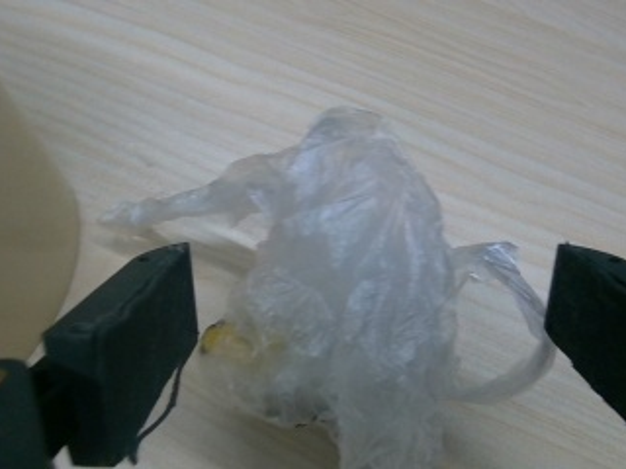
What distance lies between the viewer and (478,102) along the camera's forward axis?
0.672 ft

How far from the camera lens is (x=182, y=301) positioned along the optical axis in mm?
88

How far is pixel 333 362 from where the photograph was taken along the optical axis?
0.085 m

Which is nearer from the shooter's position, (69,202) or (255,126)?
(69,202)

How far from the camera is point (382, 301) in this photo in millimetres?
87

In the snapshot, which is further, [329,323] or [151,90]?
[151,90]

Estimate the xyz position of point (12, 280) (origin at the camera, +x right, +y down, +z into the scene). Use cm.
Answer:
(-8.7, 1.3, 12.6)

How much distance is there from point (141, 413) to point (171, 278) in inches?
0.95

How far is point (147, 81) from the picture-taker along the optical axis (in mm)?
200

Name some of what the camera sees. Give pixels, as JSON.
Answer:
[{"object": "crumpled clear plastic bag", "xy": [357, 294]}]

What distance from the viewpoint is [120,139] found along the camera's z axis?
18.4cm

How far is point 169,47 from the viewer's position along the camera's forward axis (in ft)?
0.688

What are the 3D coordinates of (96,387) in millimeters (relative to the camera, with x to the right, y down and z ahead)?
(-31, 22, 63)

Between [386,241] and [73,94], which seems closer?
[386,241]

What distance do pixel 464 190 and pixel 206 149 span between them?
11.3 centimetres

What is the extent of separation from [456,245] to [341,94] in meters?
0.090

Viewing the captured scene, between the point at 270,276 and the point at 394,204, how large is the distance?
0.032 m

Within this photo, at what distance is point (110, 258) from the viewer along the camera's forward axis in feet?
0.527
